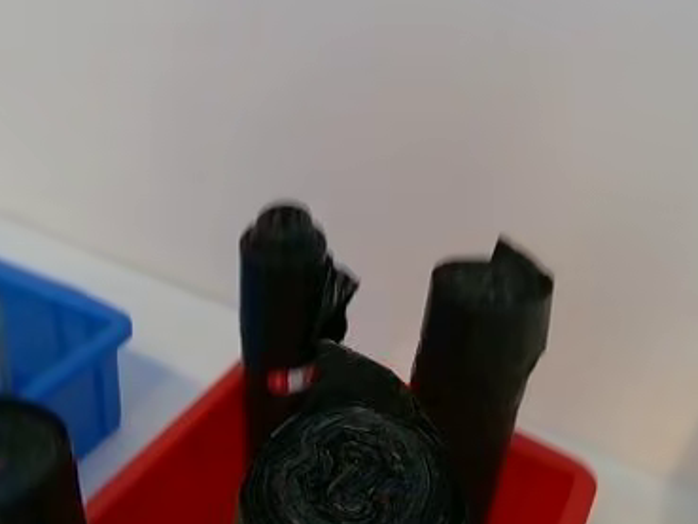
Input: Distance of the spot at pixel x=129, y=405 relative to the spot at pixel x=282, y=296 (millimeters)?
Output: 182 mm
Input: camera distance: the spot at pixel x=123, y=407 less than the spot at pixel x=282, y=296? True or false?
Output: false
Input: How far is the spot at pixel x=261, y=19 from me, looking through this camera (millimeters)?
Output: That's 422 mm.
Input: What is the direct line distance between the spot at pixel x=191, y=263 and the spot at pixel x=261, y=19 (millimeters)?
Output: It comes to 190 mm.
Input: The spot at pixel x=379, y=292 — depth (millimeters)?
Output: Maybe 468 mm.
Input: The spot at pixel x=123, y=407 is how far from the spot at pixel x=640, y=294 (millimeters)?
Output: That's roughly 300 mm.
